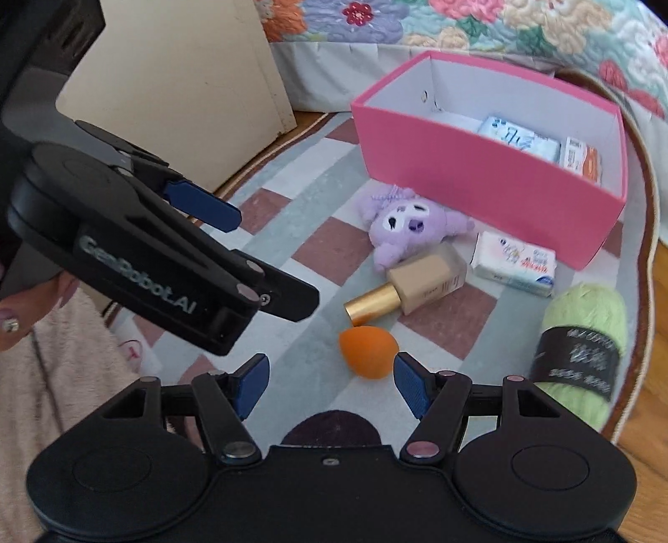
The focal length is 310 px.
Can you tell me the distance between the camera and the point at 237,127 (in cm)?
37.4

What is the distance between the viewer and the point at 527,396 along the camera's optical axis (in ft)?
0.247

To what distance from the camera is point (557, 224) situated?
209 mm

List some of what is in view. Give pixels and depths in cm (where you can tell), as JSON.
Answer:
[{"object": "floral quilt", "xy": [459, 22]}, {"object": "sponge", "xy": [366, 346], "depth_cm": 22.9}]

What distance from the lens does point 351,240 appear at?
31.1cm

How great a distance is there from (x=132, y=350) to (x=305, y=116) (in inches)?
16.98

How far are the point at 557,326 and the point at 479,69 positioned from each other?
31.8cm

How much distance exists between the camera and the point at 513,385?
80mm

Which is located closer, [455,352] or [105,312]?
[455,352]

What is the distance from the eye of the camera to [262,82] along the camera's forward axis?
1.163 ft

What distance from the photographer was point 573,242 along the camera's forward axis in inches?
8.15

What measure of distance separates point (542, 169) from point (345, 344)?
7.98 inches

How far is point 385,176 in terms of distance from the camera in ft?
1.102

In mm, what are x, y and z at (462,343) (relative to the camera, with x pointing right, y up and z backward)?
(100, -43, -231)

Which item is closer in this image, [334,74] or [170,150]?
[170,150]

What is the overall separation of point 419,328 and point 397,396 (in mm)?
59

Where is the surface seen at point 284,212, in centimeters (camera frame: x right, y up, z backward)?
(-6.1, 9.1, -35.6)
